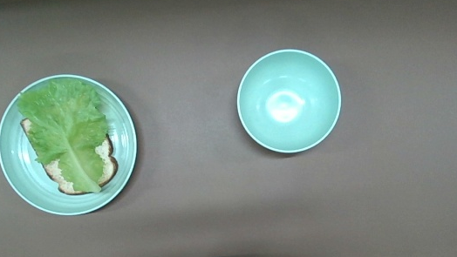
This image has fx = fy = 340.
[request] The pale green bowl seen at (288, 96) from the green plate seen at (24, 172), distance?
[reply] The straight-line distance between the pale green bowl seen at (288, 96) and the green plate seen at (24, 172) is 401 mm.
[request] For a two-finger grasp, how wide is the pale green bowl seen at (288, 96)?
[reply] The pale green bowl seen at (288, 96) is roughly 135 mm across.
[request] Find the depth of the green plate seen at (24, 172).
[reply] The green plate seen at (24, 172) sits 495 mm from the camera.
